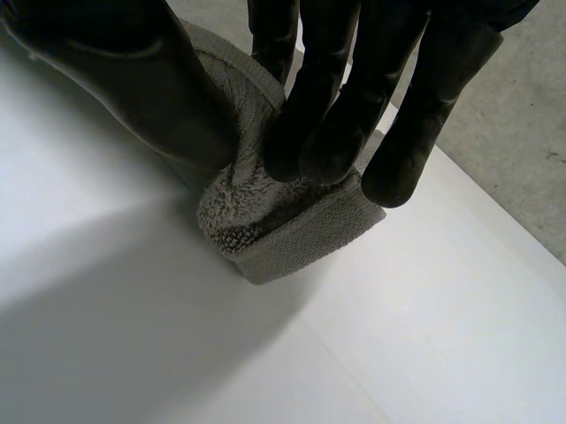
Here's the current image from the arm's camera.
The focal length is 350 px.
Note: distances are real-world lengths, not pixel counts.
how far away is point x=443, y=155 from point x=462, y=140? They're about 0.042 m apart.
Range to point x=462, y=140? I'd estimate 0.599 m.
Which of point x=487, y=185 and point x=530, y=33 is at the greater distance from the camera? I think point x=487, y=185.
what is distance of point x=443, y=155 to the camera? Approximately 0.602 m.
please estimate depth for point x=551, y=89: I'd say 0.517 m.
